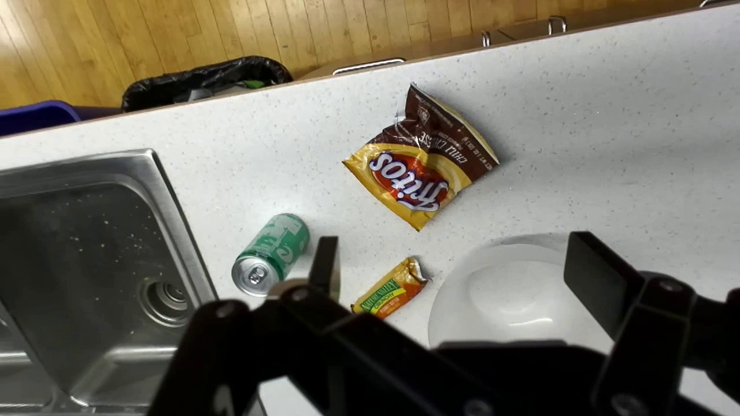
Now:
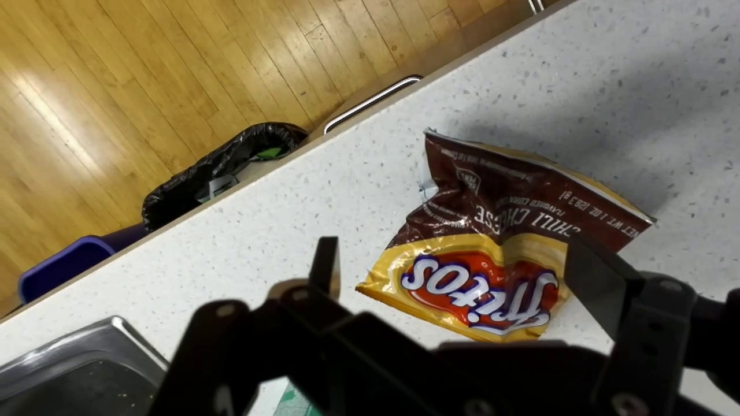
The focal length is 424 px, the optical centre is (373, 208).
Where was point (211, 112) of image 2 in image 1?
[193, 32]
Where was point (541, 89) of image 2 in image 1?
[470, 84]
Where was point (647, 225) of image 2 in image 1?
[497, 165]
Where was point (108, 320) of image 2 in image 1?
[142, 151]
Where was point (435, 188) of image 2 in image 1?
[403, 117]
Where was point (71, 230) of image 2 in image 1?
[2, 95]
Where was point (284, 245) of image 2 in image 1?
[299, 130]
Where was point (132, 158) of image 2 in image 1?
[97, 46]
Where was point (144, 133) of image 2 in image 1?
[118, 28]
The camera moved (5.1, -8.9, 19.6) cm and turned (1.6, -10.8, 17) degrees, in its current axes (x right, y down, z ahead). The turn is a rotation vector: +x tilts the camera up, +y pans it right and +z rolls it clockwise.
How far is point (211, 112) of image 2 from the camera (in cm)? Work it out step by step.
In image 1: (193, 32)
Lens distortion: small
Corrected for the turn = (193, 32) rotated by (-1.6, 10.8, -17) degrees = (244, 101)
Shift in x = 244 - 211 = 33 px
Pixels from centre = 244 - 373 = -129 px
Depth = (focal length · move right - pixels from centre · move ahead) / shift = (424 · 5.1 - (-129) · 19.6) / 33 = (2162.4 - (-2528.4)) / 33 = 4690.8 / 33 = 142.1 cm
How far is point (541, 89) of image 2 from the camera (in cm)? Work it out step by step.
In image 1: (470, 84)
Lens distortion: small
Corrected for the turn = (470, 84) rotated by (-1.6, 10.8, -17) degrees = (514, 54)
Shift in y = 54 - 89 = -35 px
Pixels from centre = 54 - 208 = -154 px
Depth = (focal length · move down - pixels from centre · move ahead) / shift = (424 · (-8.9) - (-154) · 19.6) / (-35) = (-3773.6 - (-3018.4)) / (-35) = -755.2 / (-35) = 21.6 cm
